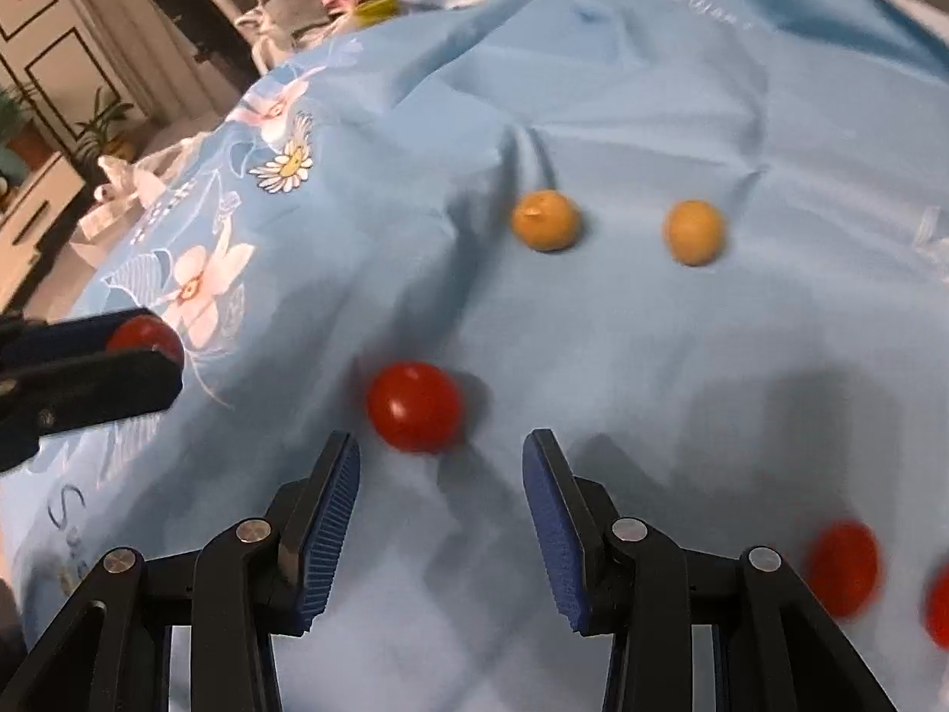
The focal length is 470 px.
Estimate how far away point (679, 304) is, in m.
0.164
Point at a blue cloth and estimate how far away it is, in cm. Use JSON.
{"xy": [707, 64], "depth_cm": 20.3}
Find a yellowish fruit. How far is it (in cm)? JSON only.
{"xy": [546, 219], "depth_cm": 18.4}
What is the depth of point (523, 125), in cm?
20.2
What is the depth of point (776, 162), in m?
0.149
